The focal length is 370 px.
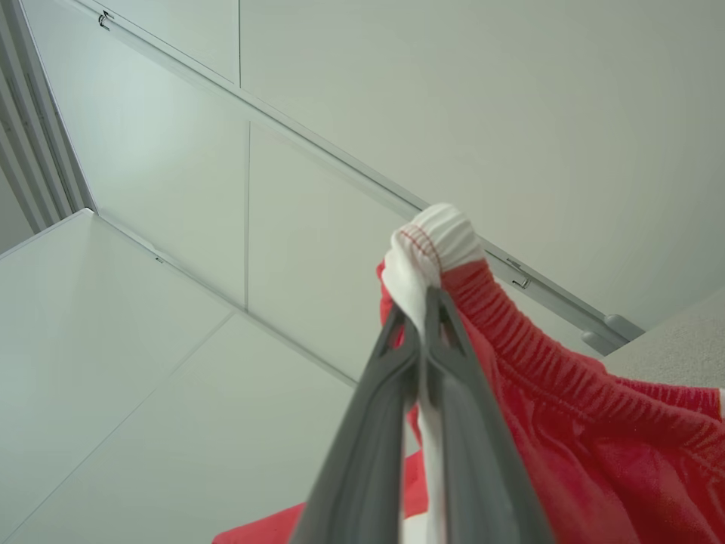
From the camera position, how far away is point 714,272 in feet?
1.777

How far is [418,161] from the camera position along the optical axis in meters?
0.712

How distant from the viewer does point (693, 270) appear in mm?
559

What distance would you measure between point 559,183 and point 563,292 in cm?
24.7

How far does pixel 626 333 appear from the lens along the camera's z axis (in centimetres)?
69.8

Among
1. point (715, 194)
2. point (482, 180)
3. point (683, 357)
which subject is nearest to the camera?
point (683, 357)

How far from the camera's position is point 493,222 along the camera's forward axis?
2.341 ft

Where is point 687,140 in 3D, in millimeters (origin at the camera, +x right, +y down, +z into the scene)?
(457, -187, 461)

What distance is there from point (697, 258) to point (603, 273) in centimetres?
15.0

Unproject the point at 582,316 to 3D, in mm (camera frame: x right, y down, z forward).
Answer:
(467, 97, 735)

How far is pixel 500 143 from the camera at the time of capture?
0.612 meters

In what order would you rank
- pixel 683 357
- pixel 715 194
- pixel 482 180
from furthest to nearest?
pixel 482 180, pixel 715 194, pixel 683 357

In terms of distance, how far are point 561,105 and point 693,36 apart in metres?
0.173

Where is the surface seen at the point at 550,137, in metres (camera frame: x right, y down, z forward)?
(0.301, -0.216, 0.561)

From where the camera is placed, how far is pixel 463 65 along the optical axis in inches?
22.27

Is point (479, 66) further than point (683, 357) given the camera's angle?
Yes

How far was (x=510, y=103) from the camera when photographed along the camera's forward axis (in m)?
0.563

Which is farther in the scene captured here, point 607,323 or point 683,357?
point 607,323

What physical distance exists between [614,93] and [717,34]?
12.7cm

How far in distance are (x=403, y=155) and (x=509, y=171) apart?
19.9 cm

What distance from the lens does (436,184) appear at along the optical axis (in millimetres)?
728

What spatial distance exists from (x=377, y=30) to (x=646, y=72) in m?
0.402

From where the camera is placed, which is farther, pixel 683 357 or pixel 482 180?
pixel 482 180
